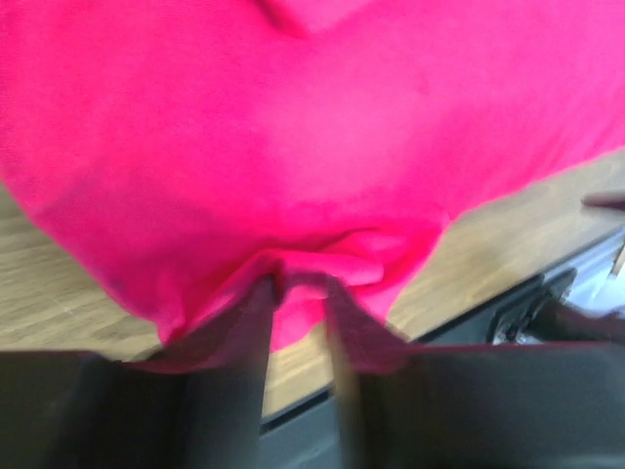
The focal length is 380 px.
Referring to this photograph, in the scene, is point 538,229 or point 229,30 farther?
point 538,229

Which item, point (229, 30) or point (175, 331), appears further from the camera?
point (175, 331)

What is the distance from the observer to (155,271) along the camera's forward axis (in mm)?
150

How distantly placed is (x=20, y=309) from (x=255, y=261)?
86 mm

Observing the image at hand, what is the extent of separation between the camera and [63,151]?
0.12 metres

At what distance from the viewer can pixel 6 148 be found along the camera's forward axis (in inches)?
4.23

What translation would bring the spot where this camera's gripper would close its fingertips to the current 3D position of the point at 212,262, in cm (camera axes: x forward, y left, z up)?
(1.6, 3.9, 0.7)

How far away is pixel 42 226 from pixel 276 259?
0.279 ft

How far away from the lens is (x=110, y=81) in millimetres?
115

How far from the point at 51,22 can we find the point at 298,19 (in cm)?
7.7

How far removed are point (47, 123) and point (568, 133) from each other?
375 mm

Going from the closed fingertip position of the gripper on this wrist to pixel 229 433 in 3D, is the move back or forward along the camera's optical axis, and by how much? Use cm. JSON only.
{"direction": "back", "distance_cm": 7.9}

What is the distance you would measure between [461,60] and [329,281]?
0.510ft

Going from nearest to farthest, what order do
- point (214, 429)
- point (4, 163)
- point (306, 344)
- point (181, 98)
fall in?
point (214, 429)
point (4, 163)
point (181, 98)
point (306, 344)

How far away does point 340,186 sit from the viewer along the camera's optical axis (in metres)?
0.19

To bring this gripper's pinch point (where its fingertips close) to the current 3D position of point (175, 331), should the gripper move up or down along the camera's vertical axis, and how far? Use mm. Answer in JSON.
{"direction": "down", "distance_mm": 21}

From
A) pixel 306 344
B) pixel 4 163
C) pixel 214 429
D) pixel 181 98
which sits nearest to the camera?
pixel 214 429

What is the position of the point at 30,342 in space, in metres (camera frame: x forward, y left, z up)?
(0.140, 0.106, -0.038)

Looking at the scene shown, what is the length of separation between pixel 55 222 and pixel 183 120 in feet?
0.17

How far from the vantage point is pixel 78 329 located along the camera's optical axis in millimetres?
149

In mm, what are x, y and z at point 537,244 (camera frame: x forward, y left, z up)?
(412, -241, -5)

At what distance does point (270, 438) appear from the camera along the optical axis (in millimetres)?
264

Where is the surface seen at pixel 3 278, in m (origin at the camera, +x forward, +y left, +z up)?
(0.125, 0.104, -0.013)

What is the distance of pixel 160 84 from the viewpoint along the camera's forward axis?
0.406 ft

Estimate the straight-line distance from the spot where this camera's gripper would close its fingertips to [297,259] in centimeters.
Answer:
2.1

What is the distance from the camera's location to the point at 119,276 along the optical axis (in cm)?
14.1
